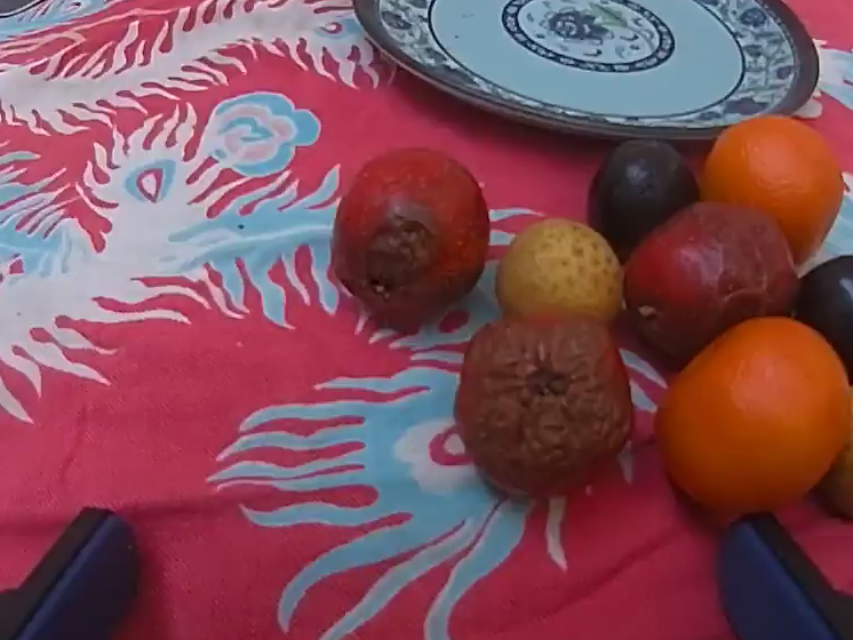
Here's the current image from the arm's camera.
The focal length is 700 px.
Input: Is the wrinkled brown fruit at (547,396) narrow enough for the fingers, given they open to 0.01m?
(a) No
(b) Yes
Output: (a) No
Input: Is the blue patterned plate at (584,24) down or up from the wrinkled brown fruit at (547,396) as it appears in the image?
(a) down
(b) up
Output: (b) up
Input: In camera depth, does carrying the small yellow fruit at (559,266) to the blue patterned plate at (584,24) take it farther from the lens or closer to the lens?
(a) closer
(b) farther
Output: (b) farther
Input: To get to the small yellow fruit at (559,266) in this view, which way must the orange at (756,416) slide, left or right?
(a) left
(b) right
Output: (a) left
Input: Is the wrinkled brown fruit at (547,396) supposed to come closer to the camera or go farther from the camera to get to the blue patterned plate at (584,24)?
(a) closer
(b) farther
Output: (b) farther
